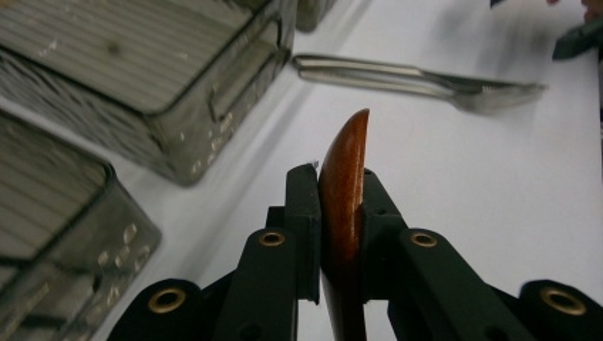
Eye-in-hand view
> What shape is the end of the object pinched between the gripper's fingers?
Curved and tapering to a point
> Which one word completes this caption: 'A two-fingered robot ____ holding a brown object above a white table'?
Gripper
> How far off is the curved brown wooden utensil @ column 344, row 176 from the bins @ column 152, row 78, in centimeters?
about 21.9 cm
> What is the direct line distance between the spot at pixel column 88, row 90 and the spot at pixel column 600, row 242, in centimeters?
about 32.1 cm
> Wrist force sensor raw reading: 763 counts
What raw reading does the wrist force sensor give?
763 counts
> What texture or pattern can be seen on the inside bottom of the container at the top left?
It has parallel ridged lines running across it.
> The bins @ column 152, row 78: more than 50 cm from the lens or not?
no
> What distance separates the spot at pixel column 34, row 111 from the spot at pixel column 302, row 41, in centimeters?
about 21.2 cm
